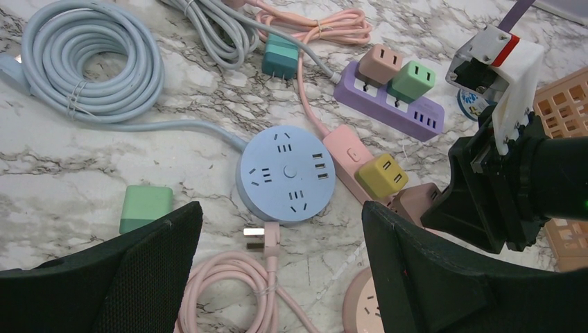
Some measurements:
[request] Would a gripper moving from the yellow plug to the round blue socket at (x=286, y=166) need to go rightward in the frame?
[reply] no
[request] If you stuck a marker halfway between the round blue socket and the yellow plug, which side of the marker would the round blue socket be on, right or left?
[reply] left
